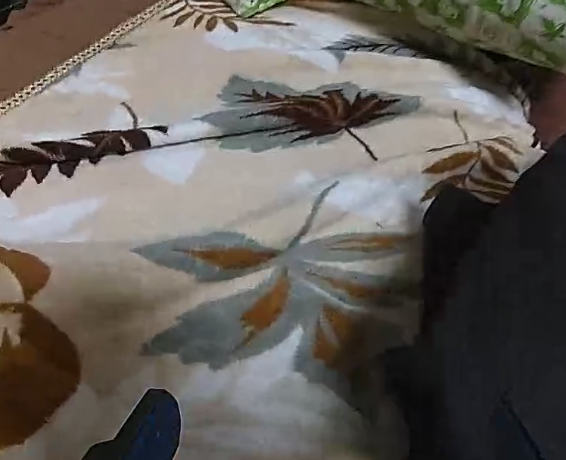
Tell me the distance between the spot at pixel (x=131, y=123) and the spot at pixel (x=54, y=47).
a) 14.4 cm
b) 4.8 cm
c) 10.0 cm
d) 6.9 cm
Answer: a
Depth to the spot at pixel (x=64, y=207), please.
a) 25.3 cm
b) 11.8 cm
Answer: a
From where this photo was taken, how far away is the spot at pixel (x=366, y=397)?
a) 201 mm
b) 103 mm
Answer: a
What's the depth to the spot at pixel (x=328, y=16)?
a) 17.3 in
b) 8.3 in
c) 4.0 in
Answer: a
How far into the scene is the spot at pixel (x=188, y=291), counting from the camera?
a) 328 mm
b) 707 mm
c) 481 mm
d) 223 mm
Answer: d
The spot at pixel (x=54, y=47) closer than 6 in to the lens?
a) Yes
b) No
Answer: b
